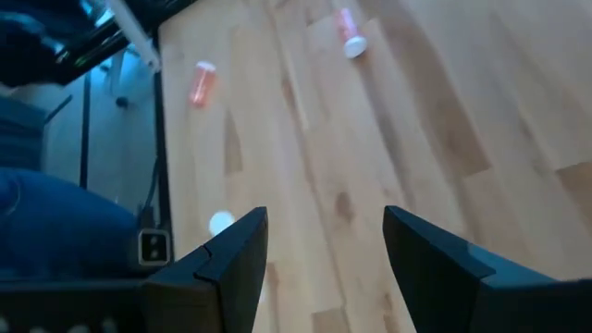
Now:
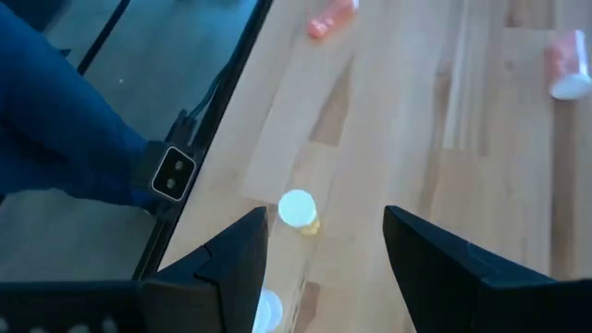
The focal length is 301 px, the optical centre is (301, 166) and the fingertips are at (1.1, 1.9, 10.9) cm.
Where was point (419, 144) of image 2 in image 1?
[290, 137]
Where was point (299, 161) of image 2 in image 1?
[226, 193]
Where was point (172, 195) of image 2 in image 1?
[160, 259]
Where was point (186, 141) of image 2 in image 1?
[153, 224]
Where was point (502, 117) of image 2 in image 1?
[329, 87]
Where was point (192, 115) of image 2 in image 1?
[147, 204]
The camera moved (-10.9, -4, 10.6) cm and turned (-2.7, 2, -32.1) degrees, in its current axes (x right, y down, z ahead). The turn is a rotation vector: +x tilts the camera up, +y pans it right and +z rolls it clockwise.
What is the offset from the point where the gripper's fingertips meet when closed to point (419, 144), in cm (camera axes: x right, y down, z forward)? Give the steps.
Same point in image 1: (290, 137)
Lens distortion: small
Without the rotation = (290, 137) rotated by (2.7, -2, 32.1) degrees = (301, 119)
Shift in x = 301 - 419 = -118 px
Pixels from centre = 301 - 301 = 0 px
Depth = (focal length * move right - pixels from centre * move ahead) / shift = (301 * (-10.9) - 0 * 10.6) / (-118) = (-3280.9 - 0) / (-118) = -3280.9 / (-118) = 27.8 cm
Right of the camera = (x - centre x) * depth / focal length = (419 - 301) * 27.8 / 301 = 10.9 cm
Down from the camera = (y - centre y) * depth / focal length = (144 - 166) * 27.8 / 301 = -2.0 cm
From the fingertips = (right, down, depth) - fingertips = (10.9, -2.0, 27.8) - (1.1, 1.9, 10.9) = (9.8, -3.9, 16.9) cm
Is that point where the fingertips would close? no
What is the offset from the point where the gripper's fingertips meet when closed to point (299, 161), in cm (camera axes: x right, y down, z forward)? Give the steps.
Same point in image 1: (226, 193)
Lens distortion: small
Without the rotation = (226, 193) rotated by (2.7, -2, 32.1) degrees = (216, 132)
Shift in x = 216 - 299 = -83 px
Pixels from centre = 216 - 301 = -85 px
Depth = (focal length * move right - pixels from centre * move ahead) / shift = (301 * (-10.9) - (-85) * 10.6) / (-83) = (-3280.9 - (-901)) / (-83) = -2379.9 / (-83) = 28.7 cm
Right of the camera = (x - centre x) * depth / focal length = (299 - 301) * 28.7 / 301 = -0.2 cm
Down from the camera = (y - centre y) * depth / focal length = (161 - 166) * 28.7 / 301 = -0.5 cm
From the fingertips = (right, down, depth) - fingertips = (-0.2, -0.5, 28.7) - (1.1, 1.9, 10.9) = (-1.3, -2.4, 17.8) cm
Is that point where the fingertips would close? no
